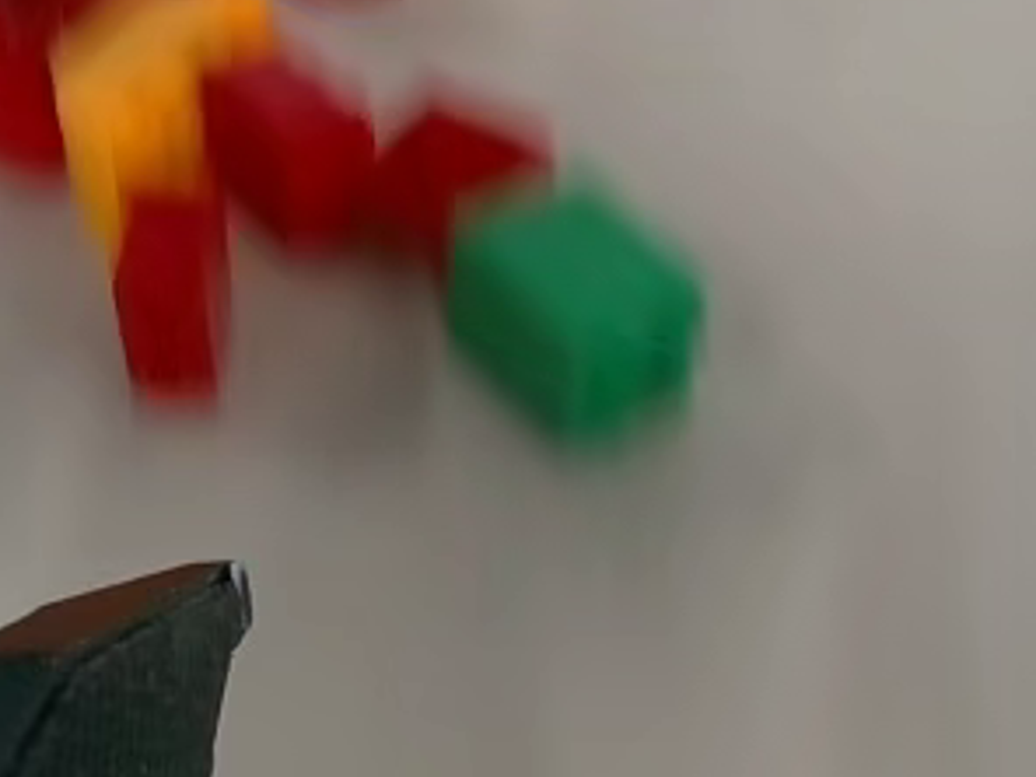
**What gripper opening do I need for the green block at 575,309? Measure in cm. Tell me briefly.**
For the green block at 575,309, the width is 5.1cm.

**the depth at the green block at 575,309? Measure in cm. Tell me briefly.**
Seen from the camera, the green block at 575,309 lies at a depth of 24.4cm.

